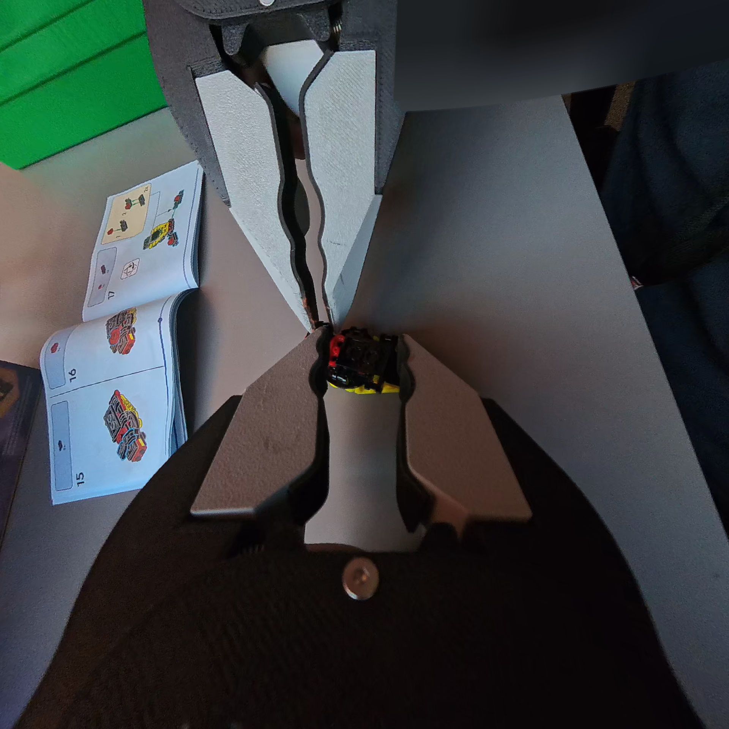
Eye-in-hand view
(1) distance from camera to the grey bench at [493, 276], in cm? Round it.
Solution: 16 centimetres or so.
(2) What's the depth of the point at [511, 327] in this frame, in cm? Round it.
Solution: Maybe 15 centimetres.
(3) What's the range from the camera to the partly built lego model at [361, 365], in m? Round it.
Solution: 0.14 metres, roughly.
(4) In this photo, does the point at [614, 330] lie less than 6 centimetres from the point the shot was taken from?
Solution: no
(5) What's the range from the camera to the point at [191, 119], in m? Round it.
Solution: The camera is 0.11 metres from the point at [191, 119].
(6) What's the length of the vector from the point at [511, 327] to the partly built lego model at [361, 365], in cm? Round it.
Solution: About 8 centimetres, straight-line.
